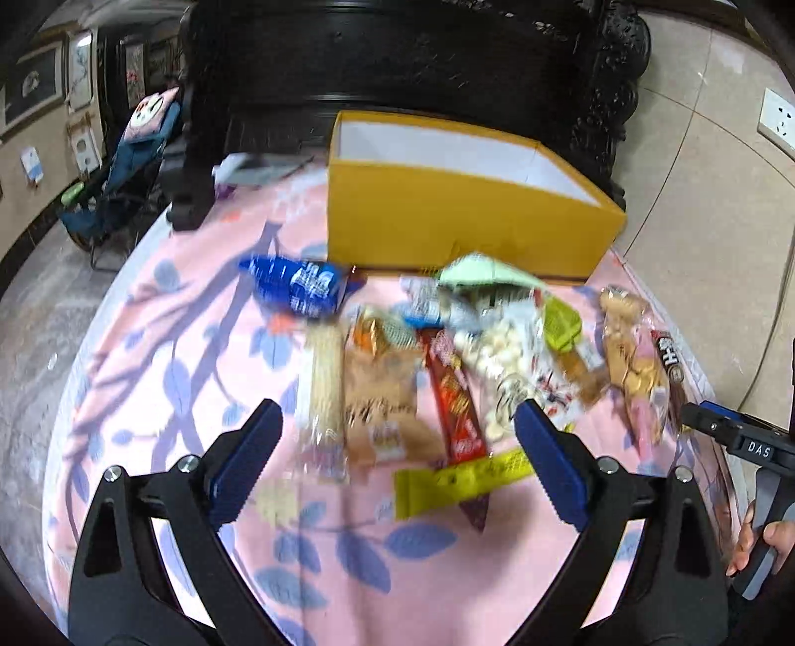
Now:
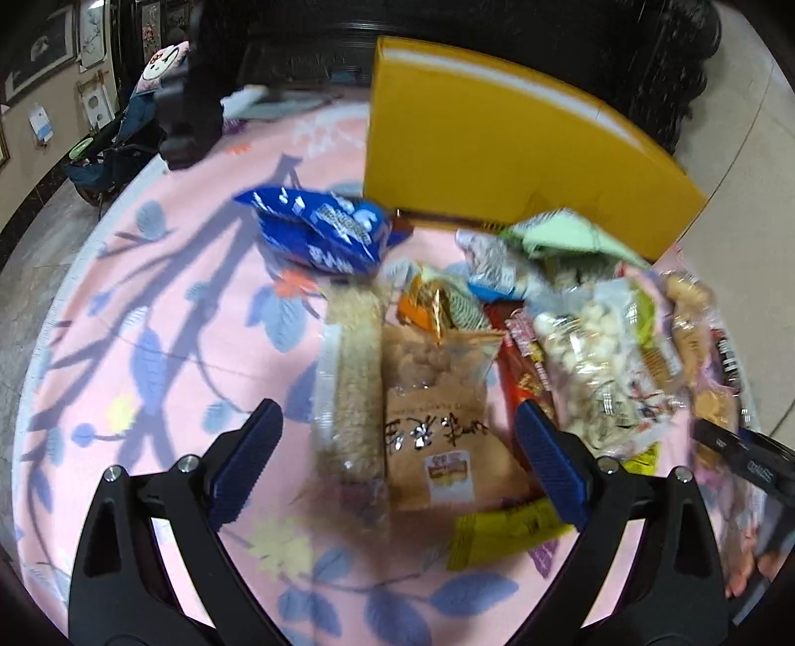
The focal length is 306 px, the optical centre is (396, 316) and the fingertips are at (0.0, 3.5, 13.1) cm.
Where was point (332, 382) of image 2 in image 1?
[309, 385]
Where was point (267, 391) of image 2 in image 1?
[266, 396]
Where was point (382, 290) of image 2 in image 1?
[342, 324]
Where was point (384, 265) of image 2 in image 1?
[345, 306]
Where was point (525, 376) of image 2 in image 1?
[446, 377]
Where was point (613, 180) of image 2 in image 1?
[523, 221]
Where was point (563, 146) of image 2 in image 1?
[472, 204]
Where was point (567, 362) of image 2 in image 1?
[480, 366]
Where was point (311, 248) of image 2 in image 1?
[292, 300]
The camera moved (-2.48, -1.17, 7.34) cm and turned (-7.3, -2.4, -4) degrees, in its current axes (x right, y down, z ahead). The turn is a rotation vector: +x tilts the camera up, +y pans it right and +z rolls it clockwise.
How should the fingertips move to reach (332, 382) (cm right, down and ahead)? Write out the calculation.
Same point in image 1: (309, 385)
Lens distortion: small
Corrected for the turn = (309, 385) rotated by (7.3, 2.4, 4) degrees = (321, 339)
Parallax in y = 339 − 382 = -43 px
Pixels from centre = 339 − 316 = 23 px
Depth = (focal length × move down − pixels from centre × move ahead) ÷ parallax = (306 × (-1.17) − 23 × 7.34) ÷ (-43) = (-358.02 − 168.82) ÷ (-43) = -526.84 ÷ (-43) = 12.3 cm
Right of the camera = (x − centre x) × depth ÷ focal length = (332 − 396) × 12.3 ÷ 306 = -2.6 cm
Down from the camera = (y − centre y) × depth ÷ focal length = (382 − 316) × 12.3 ÷ 306 = 2.7 cm
Offset = (right, down, depth) − fingertips = (-2.6, 2.7, 12.3) − (0.0, 3.5, 13.1) = (-2.6, -0.8, -0.8) cm
Is that point where the fingertips would close? maybe
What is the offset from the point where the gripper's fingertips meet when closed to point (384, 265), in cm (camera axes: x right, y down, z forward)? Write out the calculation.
Same point in image 1: (345, 306)
Lens distortion: too large to triangulate
Depth by eye ≈ 19.9 cm
Right of the camera = (x − centre x) × depth ÷ focal length = (384 − 396) × 19.9 ÷ 306 = -0.8 cm
Down from the camera = (y − centre y) × depth ÷ focal length = (265 − 316) × 19.9 ÷ 306 = -3.3 cm
Offset = (right, down, depth) − fingertips = (-0.8, -3.3, 19.9) − (0.0, 3.5, 13.1) = (-0.8, -6.8, 6.8) cm
Is that point where the fingertips would close? no
